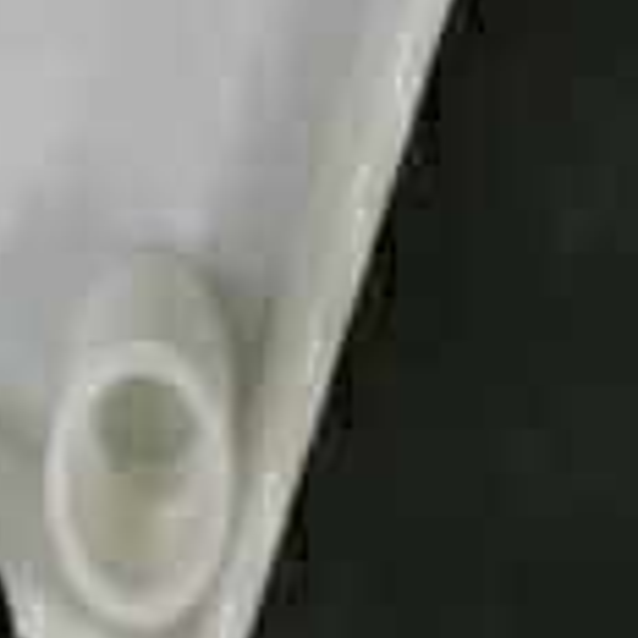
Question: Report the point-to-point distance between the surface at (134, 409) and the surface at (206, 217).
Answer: roughly 2.7 cm

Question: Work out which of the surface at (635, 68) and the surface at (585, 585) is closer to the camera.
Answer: the surface at (635, 68)

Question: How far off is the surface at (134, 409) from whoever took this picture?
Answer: roughly 17.8 cm

